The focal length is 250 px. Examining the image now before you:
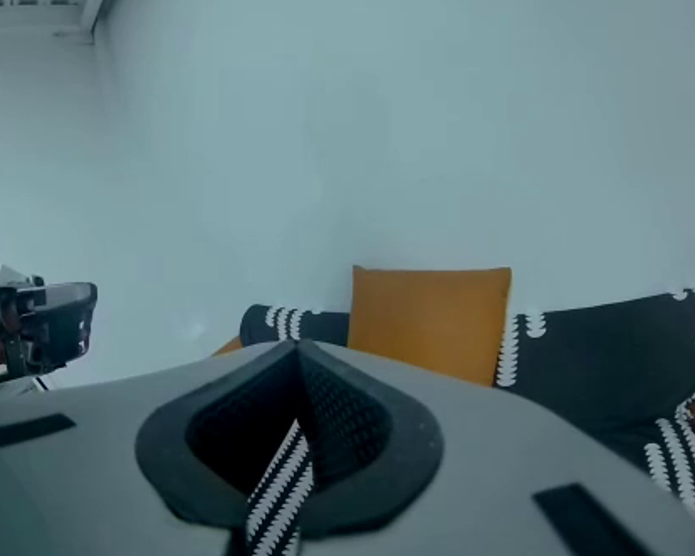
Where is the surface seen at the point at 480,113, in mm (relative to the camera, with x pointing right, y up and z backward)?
(274, 303, -411)

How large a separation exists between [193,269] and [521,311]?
120.6 centimetres

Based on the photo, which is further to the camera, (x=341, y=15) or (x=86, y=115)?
(x=86, y=115)

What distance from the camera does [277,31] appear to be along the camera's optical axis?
45.4 cm

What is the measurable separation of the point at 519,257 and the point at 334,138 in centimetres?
49.8

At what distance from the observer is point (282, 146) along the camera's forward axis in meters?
0.61

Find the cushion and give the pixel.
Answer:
[432,323]

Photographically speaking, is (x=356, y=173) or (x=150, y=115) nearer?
(x=356, y=173)

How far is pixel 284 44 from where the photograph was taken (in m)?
0.47

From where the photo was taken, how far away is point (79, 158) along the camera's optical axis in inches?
32.08

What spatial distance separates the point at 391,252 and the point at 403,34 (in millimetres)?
500

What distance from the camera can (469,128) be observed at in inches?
17.14

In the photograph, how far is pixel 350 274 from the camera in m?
0.71

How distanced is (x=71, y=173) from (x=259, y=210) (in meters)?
1.23

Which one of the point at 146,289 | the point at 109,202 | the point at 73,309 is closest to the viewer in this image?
the point at 73,309

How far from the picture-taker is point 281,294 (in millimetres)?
853

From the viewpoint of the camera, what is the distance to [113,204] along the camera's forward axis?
1015 millimetres

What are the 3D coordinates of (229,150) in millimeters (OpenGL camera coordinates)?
(-375, 404, -682)
